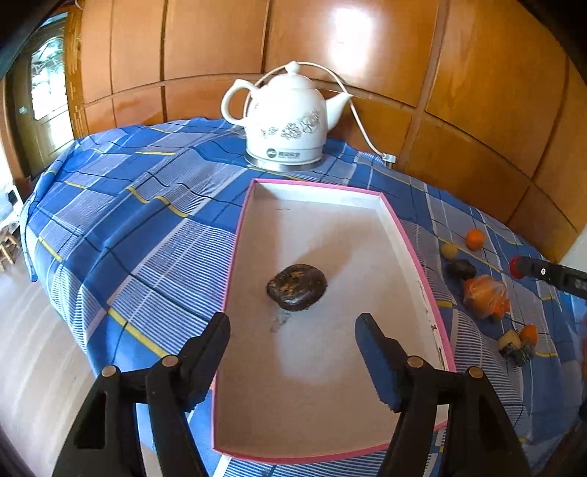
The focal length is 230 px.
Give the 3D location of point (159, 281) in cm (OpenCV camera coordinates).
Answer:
(-13.3, 2.6, 19.8)

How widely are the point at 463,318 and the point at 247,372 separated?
0.227 m

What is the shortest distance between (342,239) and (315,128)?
20.5 centimetres

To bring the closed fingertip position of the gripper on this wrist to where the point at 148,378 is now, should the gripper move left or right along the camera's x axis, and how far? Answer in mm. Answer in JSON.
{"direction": "left", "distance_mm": 50}

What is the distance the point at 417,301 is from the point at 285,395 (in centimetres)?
15.9

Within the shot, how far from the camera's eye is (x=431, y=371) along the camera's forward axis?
0.064 m

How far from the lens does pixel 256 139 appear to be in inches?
13.76

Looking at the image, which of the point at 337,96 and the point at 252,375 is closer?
the point at 252,375

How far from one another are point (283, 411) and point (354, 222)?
9.35 inches

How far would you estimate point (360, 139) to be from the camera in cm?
47.7

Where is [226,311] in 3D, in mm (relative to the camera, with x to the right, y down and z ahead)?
(-50, 42, 164)

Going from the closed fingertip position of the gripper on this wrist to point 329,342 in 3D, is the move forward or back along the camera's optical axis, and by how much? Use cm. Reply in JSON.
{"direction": "forward", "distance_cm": 4.9}

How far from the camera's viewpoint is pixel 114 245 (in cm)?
19.6

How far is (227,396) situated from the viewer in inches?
5.44

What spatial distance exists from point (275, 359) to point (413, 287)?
16.0 centimetres

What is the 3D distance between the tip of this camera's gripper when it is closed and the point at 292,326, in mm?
61

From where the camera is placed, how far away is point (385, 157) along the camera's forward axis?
44.3 centimetres

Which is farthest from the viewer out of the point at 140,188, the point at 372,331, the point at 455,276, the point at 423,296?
the point at 140,188

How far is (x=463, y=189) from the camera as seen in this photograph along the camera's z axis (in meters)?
0.439

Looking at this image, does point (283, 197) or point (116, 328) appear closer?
point (116, 328)

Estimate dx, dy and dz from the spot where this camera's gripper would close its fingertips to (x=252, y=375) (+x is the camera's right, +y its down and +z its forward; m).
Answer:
(-0.029, 0.056, 0.022)

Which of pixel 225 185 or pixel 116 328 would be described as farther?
pixel 225 185

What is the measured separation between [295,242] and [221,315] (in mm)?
161

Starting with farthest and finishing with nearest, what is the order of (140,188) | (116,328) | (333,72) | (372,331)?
(333,72) > (140,188) > (116,328) > (372,331)

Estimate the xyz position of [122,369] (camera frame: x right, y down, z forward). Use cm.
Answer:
(-14.7, 9.9, 13.7)

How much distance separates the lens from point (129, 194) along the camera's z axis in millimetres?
271

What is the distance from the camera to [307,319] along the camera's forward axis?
0.192 m
